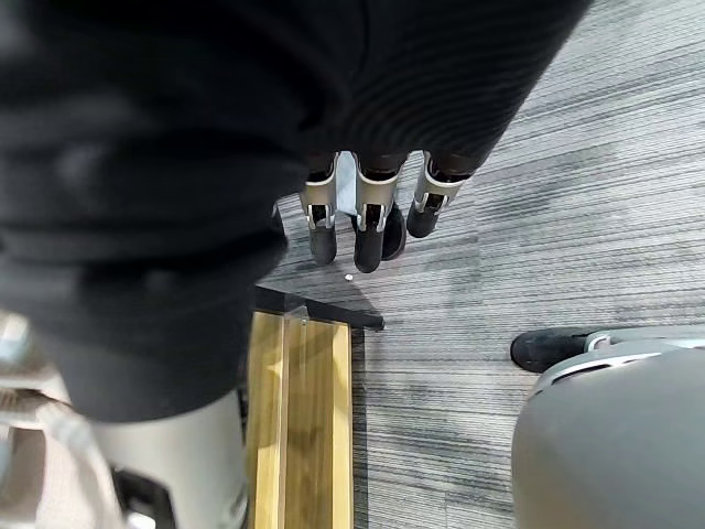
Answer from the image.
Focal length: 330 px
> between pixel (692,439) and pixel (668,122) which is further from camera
pixel (668,122)
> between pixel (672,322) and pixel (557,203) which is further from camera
pixel (557,203)
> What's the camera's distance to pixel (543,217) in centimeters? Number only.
51.9
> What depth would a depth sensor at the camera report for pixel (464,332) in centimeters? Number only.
55.2
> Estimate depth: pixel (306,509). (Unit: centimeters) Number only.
52.7
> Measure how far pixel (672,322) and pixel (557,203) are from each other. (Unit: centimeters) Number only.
21.7
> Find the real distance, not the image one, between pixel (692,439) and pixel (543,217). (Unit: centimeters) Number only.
47.7
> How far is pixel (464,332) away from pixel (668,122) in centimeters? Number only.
41.3
